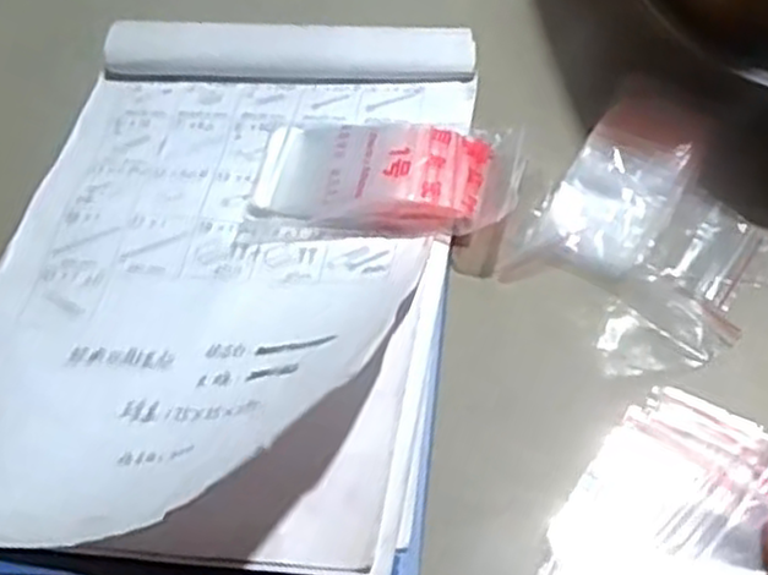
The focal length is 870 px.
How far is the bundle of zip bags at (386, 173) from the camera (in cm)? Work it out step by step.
Edge pixels: (257, 171), (518, 184)
Physical span ≈ 13.2 cm
Span in the image = √((518 − 257)² + (184 − 171)²) = 261 px
Distance from the camera = focal length × physical span / span in the image = 870 × 13.2 / 261 = 44.0 cm
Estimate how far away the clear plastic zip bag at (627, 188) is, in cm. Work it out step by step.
Edge pixels: (669, 97), (571, 258)
Physical span ≈ 9.5 cm
Span in the image = √((669 − 571)² + (258 − 97)²) = 188 px
Distance from the camera = focal length × physical span / span in the image = 870 × 9.5 / 188 = 44.0 cm
